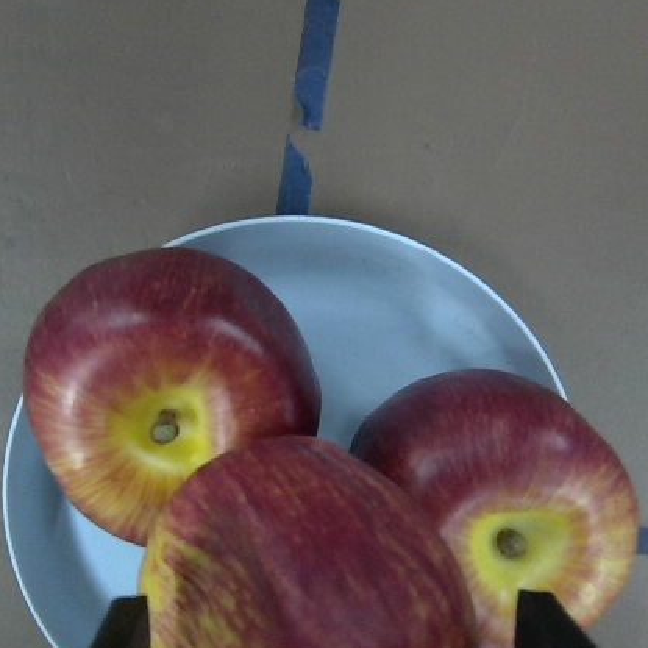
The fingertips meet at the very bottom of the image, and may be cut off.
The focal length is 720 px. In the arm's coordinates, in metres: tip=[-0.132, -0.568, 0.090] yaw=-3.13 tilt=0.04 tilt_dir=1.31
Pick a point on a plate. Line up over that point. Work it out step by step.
Plate: at (398, 314)
Where the gripper would land: (331, 625)
Gap right in the image: about 0.026 m
Gap up in the image: about 0.063 m
Image right, in the arm's axes = (cos(yaw), sin(yaw)) = (cos(-3.13), sin(-3.13)) = (-1.000, -0.012)
Image up, in the arm's axes = (-sin(yaw), cos(yaw)) = (0.012, -1.000)
Move = gap right * image right + gap up * image up = 0.026 * (-1.000, -0.012) + 0.063 * (0.012, -1.000) = (-0.025, -0.063) m
New position = tip + move = (-0.132, -0.568) + (-0.025, -0.063) = (-0.157, -0.631) m
Length of the move = sqrt((-0.025)^2 + (-0.063)^2) = 0.068 m
Already lined up (within 0.02 m)? 0.068 >= 0.02, so no
